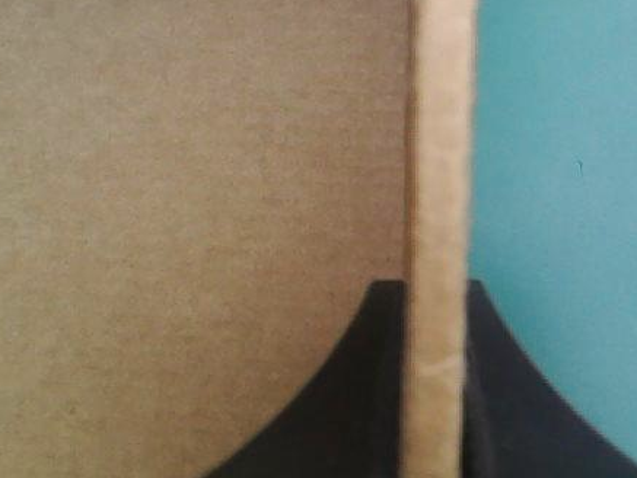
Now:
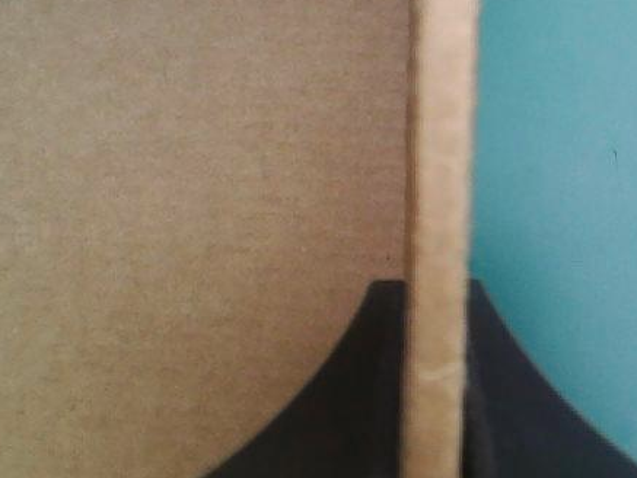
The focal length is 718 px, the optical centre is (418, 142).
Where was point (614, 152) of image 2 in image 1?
[580, 164]
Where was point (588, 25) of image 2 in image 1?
[556, 48]
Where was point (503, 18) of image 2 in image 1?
[478, 41]
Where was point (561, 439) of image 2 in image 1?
on the gripper
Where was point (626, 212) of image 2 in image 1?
[591, 219]
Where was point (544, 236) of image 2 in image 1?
[515, 242]
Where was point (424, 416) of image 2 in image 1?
moved
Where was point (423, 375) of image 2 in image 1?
moved
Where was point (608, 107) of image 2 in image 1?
[575, 122]
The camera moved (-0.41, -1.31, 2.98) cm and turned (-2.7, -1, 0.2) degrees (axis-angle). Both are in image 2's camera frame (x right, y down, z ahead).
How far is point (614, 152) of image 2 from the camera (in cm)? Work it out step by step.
Match in image 1: (580, 164)
Lens distortion: small
With the camera's turn undone = (580, 164) rotated by (2.7, 1, -0.2) degrees = (593, 130)
Parallax in y = 130 - 152 = -22 px
Pixels from centre = 130 - 142 = -12 px
Depth = (focal length × move down - pixels from centre × move ahead) / parallax = (718 × (-1.31) - (-12) × 2.98) / (-22) = (-940.58 - (-35.76)) / (-22) = -904.82 / (-22) = 41.1 cm
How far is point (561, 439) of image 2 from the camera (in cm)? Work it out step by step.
Match in image 1: it moves with the camera, so can't triangulate
Estimated depth ≈ 7.5 cm
